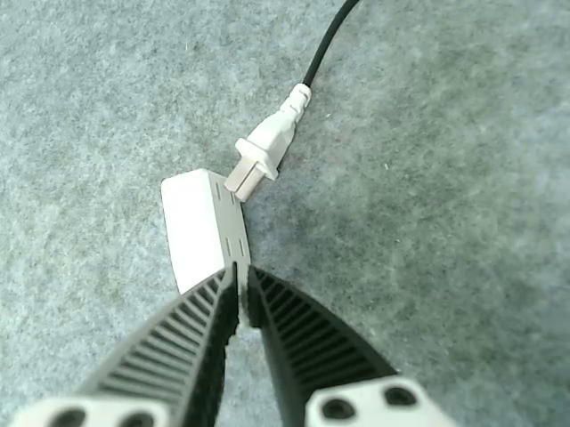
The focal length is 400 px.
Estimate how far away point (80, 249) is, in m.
0.20
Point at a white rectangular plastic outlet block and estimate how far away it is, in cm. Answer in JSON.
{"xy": [202, 213], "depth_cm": 14.4}
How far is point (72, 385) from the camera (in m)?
0.19
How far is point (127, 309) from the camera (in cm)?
18.6
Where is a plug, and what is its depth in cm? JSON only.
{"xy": [262, 150], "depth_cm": 15.5}
